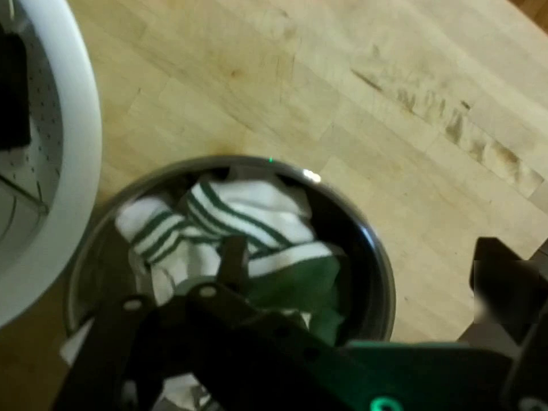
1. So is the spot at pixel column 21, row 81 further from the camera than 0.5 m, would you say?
no
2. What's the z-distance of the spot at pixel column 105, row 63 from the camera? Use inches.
13.2
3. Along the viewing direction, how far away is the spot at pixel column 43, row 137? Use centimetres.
28.1
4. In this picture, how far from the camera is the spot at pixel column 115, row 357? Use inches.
3.5
